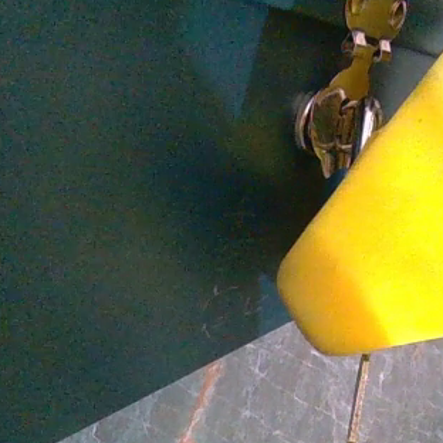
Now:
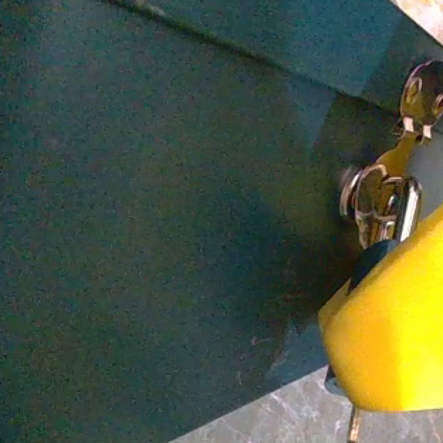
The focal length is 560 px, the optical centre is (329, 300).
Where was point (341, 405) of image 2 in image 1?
[382, 356]
